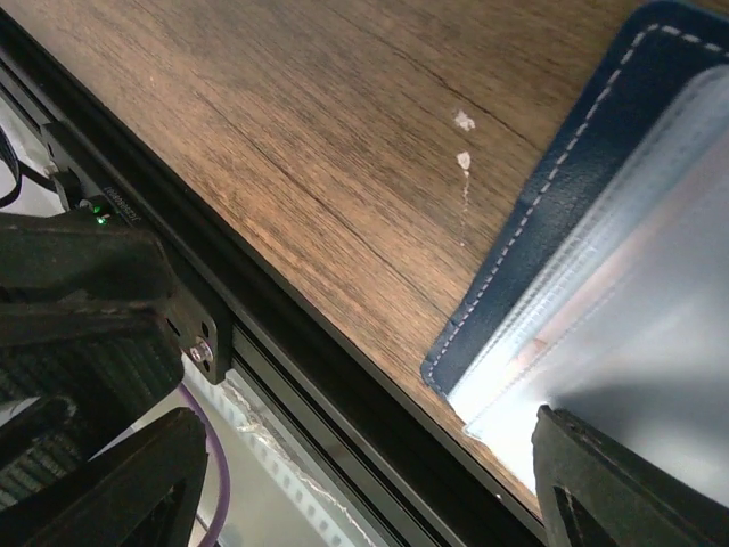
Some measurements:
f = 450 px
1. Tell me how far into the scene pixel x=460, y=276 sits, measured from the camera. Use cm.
Estimated at 11.3cm.
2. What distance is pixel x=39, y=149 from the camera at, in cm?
Maybe 35.4cm.
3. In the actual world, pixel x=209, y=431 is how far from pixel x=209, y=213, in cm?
They're about 18.0cm apart.
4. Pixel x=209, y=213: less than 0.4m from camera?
yes
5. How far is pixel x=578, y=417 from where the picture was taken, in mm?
It's roughly 90mm from the lens.
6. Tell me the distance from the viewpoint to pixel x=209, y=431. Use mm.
316mm, roughly.
